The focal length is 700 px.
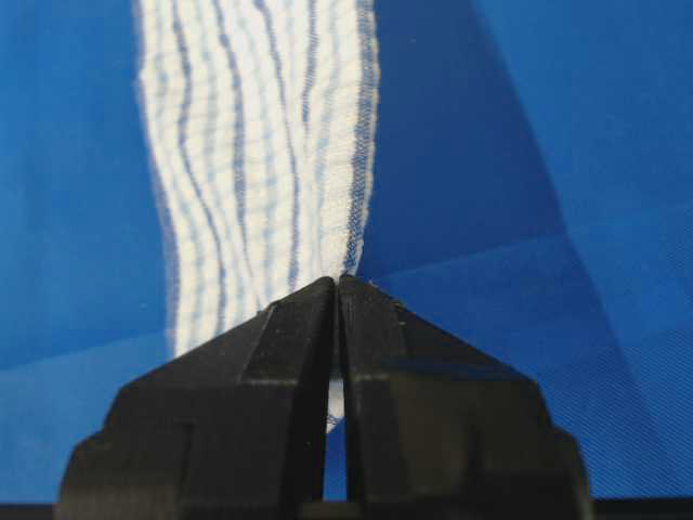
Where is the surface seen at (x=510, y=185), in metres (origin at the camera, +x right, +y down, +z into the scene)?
(0.069, -0.034, 0.287)

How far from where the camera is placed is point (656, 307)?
0.256 metres

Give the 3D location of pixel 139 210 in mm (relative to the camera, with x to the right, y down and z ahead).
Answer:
(-88, -26, 304)

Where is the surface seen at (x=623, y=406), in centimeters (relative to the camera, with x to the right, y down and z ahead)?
(9.7, 4.7, 24.4)

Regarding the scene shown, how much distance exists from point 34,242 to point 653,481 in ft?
0.856

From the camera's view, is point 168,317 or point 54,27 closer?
point 168,317

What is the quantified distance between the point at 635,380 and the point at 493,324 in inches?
2.08

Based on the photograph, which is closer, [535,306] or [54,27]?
[535,306]

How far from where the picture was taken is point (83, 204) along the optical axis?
310 millimetres

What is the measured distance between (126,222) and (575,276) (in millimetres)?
186

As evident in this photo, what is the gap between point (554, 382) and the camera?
0.252 m

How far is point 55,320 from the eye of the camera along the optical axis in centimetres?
28.9

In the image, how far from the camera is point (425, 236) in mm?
284

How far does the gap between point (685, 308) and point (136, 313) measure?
0.687ft

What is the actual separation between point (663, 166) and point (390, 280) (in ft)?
0.383

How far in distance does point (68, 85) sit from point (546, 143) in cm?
22.4

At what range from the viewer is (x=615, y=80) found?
297 millimetres

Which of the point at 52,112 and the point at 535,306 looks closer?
the point at 535,306

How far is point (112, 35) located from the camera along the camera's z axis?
13.68 inches

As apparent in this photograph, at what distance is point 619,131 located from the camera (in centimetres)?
28.7

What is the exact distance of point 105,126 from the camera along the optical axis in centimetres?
32.5
